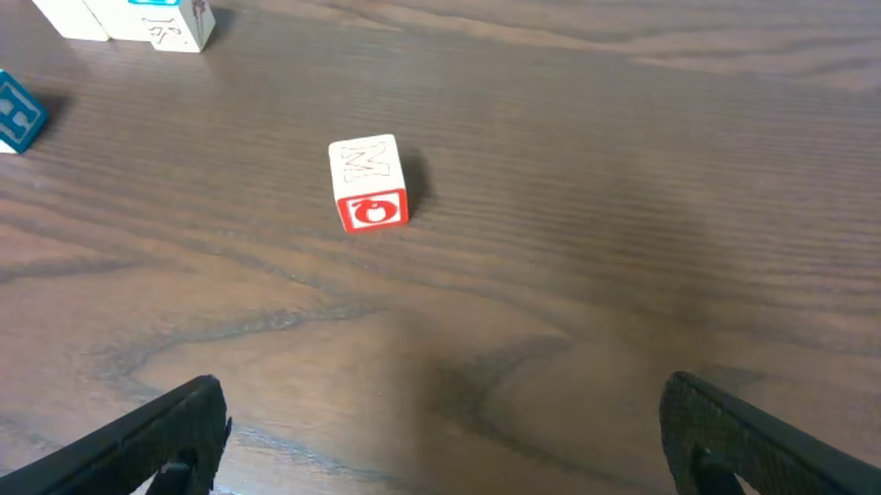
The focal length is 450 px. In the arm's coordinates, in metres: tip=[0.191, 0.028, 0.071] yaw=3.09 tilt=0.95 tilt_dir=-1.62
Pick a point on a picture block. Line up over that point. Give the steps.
Picture block: at (179, 19)
Going straight down, the gripper lands at: (435, 447)
Offset right in the image ≈ -0.145 m
Offset up in the image ≈ 0.214 m
Image right, in the arm's axes = (cos(yaw), sin(yaw)) = (cos(3.09), sin(3.09)) = (-0.999, 0.052)
Image up, in the arm's axes = (-sin(yaw), cos(yaw)) = (-0.052, -0.999)
Move = offset right * image right + offset up * image up = -0.145 * (-0.999, 0.052) + 0.214 * (-0.052, -0.999) = (0.134, -0.221) m
Goal = tip + move = (0.191, 0.028) + (0.134, -0.221) = (0.325, -0.193) m
Length of the move = sqrt(0.134^2 + (-0.221)^2) = 0.258 m
Already lined up (within 0.02 m)? 0.258 >= 0.02, so no
